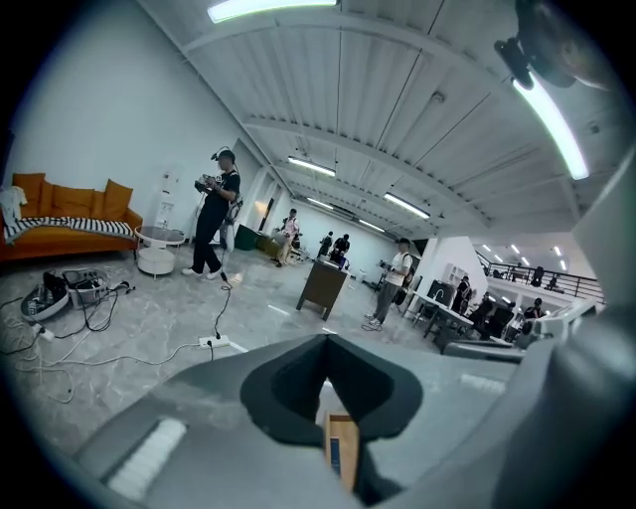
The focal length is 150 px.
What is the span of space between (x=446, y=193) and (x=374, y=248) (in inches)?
106.83

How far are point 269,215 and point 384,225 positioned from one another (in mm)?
3698

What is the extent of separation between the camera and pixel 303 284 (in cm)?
321.0

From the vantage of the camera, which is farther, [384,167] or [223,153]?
[384,167]

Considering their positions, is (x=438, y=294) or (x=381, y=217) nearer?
(x=438, y=294)

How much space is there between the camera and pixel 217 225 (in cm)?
152.4

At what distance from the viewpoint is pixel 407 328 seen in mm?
2902

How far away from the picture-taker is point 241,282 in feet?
6.752

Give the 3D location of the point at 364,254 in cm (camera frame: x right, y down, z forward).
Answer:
(131.4, -17.4, 464.6)

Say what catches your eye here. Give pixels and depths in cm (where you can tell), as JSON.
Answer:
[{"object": "dark cabinet", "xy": [323, 287], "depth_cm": 196.2}, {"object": "drawer", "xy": [342, 450]}]

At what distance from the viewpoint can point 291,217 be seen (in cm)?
368.0

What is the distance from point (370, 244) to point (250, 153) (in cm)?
427.8

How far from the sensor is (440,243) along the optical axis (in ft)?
12.335

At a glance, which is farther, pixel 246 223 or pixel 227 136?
pixel 246 223

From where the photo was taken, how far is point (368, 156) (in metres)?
2.164

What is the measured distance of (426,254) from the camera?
4.217 meters

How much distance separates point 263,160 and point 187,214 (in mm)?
2650

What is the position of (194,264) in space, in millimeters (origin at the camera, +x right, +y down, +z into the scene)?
(-1628, 68, 1568)
